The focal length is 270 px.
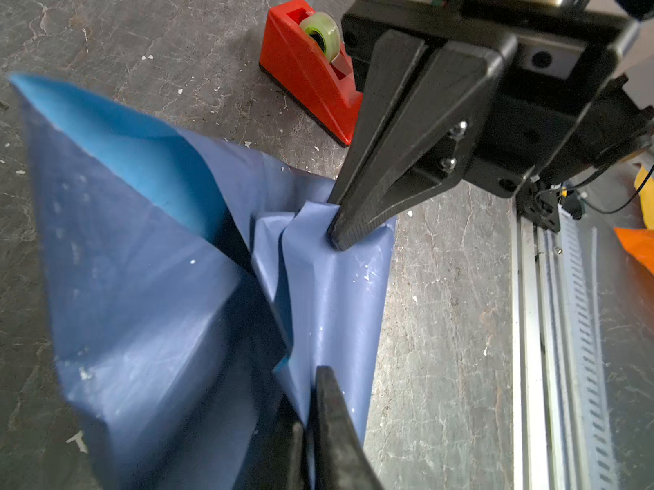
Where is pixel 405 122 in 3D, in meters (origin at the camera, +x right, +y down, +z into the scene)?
(0.028, -0.041, 0.098)

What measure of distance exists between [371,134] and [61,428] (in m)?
0.235

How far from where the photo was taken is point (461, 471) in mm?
245

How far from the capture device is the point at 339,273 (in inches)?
4.25

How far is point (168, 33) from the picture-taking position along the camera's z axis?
304 millimetres

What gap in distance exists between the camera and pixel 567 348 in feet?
1.142

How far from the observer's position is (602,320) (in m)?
0.393

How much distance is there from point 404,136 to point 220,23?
37.8 centimetres

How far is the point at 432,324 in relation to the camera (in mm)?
290

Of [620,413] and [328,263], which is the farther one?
[620,413]

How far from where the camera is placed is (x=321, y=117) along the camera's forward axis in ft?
1.076

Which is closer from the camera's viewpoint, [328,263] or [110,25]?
[328,263]

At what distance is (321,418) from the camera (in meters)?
0.069

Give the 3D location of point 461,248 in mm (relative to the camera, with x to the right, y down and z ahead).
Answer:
(164, 3, 349)

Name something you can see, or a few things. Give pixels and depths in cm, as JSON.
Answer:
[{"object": "red tape dispenser", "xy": [303, 80], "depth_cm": 31.2}]

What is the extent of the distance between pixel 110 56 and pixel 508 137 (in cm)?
36.3

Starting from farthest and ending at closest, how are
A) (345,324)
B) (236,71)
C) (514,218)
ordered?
(514,218)
(236,71)
(345,324)

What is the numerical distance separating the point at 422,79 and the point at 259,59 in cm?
30.5
